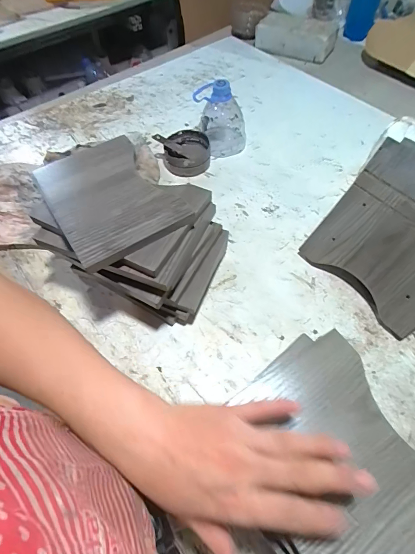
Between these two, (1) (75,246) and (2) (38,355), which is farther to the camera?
(1) (75,246)

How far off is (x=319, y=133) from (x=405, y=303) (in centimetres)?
43.7

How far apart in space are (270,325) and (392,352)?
16.9cm

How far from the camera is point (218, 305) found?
0.475 meters

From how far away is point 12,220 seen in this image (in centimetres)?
56.8

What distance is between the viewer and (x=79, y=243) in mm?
364

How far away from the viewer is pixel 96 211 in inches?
15.45

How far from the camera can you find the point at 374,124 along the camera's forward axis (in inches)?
27.65

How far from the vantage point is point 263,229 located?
0.558 metres

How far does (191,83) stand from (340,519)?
923mm

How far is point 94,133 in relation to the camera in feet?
2.418

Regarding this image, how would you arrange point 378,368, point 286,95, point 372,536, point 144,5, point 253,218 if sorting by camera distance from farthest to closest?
point 144,5
point 286,95
point 253,218
point 378,368
point 372,536

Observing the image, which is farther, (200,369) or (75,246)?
(200,369)

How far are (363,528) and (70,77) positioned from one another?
213.4 centimetres

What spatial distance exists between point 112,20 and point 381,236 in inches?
69.11

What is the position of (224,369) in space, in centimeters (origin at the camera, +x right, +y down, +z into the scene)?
(2.3, 12.4, 42.4)

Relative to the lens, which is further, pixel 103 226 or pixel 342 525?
pixel 103 226

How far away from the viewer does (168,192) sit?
409 mm

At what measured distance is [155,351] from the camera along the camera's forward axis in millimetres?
433

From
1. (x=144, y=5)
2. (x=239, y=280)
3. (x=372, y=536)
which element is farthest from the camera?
(x=144, y=5)

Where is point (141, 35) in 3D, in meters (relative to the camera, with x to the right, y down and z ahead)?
(-0.332, -1.214, 1.592)

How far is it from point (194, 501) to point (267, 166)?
23.30 inches

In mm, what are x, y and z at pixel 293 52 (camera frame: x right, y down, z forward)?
(239, -625, 878)
